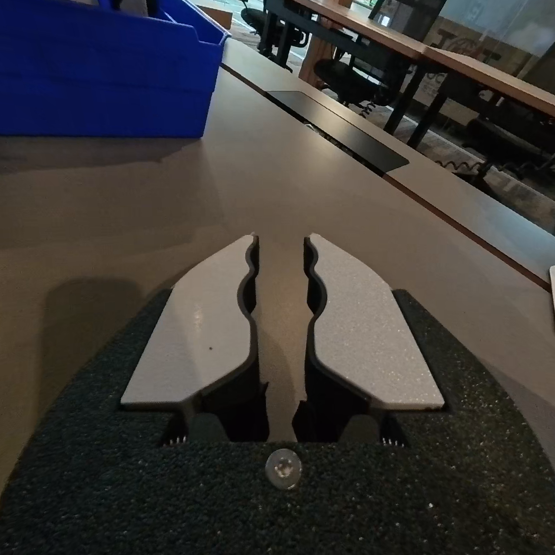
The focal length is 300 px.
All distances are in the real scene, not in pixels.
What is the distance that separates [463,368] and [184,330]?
0.225ft

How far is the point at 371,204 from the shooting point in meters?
0.342

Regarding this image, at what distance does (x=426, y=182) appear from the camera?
17.23 inches

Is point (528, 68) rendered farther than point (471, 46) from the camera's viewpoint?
No

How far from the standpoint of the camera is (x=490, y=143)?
71.63 inches

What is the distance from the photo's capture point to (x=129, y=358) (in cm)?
7.3

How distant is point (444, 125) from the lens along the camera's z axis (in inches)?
130.33

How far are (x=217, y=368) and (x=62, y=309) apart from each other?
14.1 centimetres

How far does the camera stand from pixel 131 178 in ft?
0.832

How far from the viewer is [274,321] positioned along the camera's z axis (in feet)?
0.657

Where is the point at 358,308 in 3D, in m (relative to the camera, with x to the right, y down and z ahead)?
(0.023, 0.009, 0.086)

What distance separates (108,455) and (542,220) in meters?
3.347

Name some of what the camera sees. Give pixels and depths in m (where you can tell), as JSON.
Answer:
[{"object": "blue bin", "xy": [82, 73], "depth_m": 0.229}, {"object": "grey table", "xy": [120, 215], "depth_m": 0.222}, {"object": "black cable cover", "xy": [340, 127]}]

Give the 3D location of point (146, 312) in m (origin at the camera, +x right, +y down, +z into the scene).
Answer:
(-0.037, 0.010, 0.086)

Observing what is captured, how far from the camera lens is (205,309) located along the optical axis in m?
0.086

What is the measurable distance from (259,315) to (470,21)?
13.331ft

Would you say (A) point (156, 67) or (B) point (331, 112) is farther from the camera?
(B) point (331, 112)

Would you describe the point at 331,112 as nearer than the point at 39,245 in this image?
No
